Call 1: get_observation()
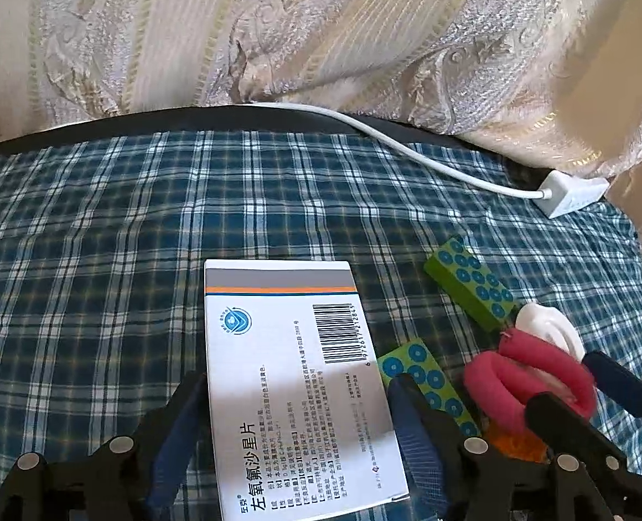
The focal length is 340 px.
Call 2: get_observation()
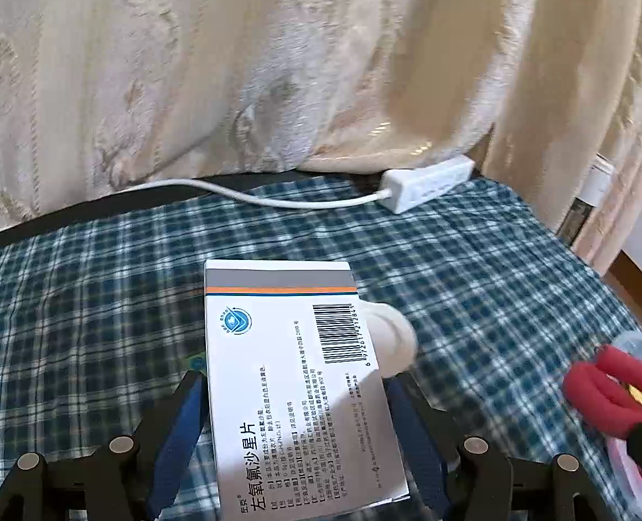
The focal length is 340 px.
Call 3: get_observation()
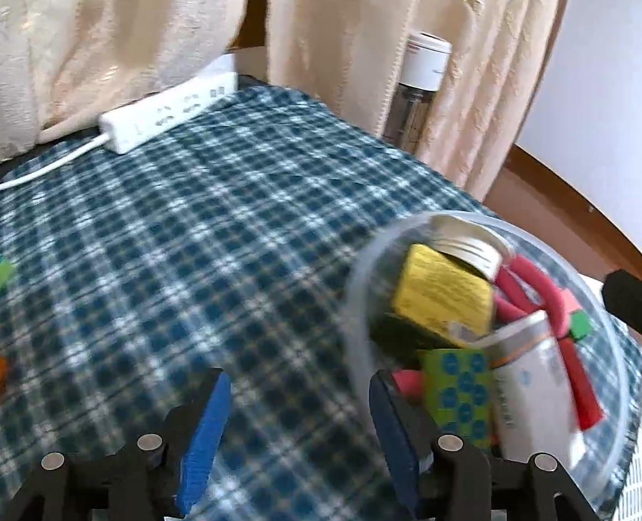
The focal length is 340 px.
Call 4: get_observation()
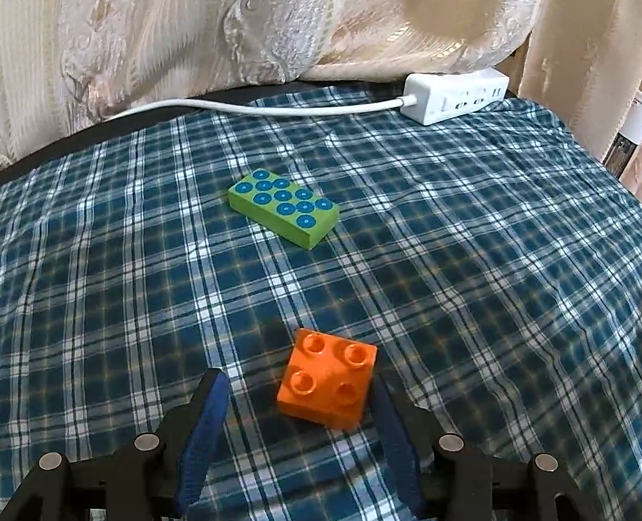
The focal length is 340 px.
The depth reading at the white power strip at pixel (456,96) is 29.4 cm.
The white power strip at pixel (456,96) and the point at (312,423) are 31.8 cm apart.
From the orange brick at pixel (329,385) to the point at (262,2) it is 27.2 cm.
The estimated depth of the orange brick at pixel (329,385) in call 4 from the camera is 11.6 cm.
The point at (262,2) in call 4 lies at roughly 21.0 cm from the camera.
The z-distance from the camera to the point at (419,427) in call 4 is 8.3 cm.
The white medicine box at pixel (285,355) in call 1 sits 11.6 cm from the camera.
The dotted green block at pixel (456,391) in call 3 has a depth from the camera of 13.8 cm.
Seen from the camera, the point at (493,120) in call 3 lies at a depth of 113.4 cm.
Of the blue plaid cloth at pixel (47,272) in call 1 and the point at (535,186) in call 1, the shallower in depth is the blue plaid cloth at pixel (47,272) in call 1.
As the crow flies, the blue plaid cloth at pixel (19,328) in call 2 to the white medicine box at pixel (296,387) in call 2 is 25.7 cm.
